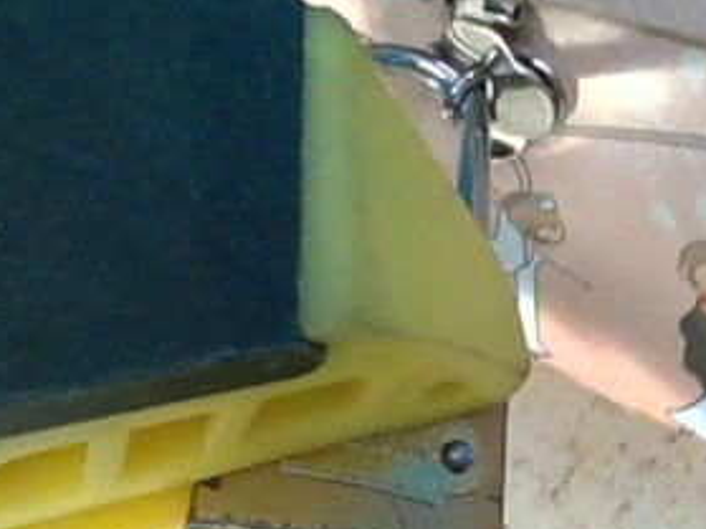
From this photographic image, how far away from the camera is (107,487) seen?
81 mm

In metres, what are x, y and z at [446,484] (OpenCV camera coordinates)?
(0.009, 0.021, 0.094)

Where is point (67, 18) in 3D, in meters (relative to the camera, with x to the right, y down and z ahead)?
(-0.023, -0.019, 0.078)

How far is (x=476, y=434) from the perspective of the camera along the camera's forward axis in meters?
0.099

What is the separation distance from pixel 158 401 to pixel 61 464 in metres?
0.013

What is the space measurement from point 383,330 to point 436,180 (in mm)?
25

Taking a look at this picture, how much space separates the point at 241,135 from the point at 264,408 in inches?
0.86

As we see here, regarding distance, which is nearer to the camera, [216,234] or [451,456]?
[216,234]

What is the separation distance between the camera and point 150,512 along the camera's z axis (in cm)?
9.1

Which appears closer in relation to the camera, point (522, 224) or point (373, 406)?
point (373, 406)

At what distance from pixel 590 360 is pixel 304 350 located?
0.126 metres

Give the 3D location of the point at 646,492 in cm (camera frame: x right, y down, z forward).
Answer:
(5.3, 4.1, 18.1)

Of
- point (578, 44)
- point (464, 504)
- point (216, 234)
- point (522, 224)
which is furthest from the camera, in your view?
point (522, 224)

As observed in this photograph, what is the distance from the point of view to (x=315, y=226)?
75 millimetres

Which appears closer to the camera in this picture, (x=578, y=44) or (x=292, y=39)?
(x=292, y=39)

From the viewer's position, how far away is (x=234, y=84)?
0.262 ft

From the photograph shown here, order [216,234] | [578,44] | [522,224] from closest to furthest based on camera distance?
[216,234]
[578,44]
[522,224]

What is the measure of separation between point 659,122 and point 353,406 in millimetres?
62

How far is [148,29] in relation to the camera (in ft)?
0.262

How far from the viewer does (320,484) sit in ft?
0.296

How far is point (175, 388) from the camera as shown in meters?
0.068

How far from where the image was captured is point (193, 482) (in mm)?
90
